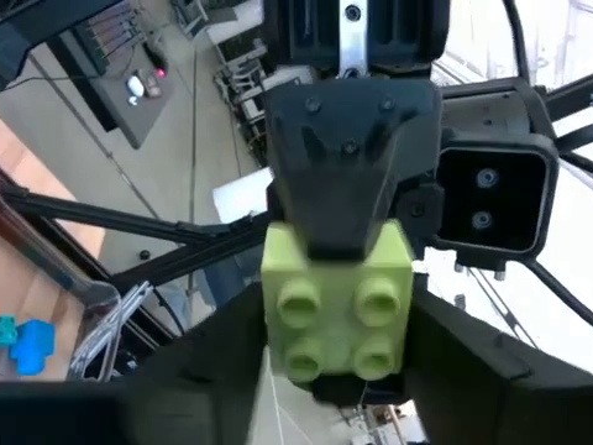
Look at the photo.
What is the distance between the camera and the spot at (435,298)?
The camera is 0.092 meters from the spot at (435,298).

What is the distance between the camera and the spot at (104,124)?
The camera is 0.871 meters from the spot at (104,124).

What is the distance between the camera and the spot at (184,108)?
The camera is 4.853 meters from the spot at (184,108).

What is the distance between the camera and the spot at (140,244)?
The camera is 2.266 meters from the spot at (140,244).

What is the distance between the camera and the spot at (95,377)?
The camera is 0.562 meters from the spot at (95,377).

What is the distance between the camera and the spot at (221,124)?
The camera is 5.416 meters from the spot at (221,124).

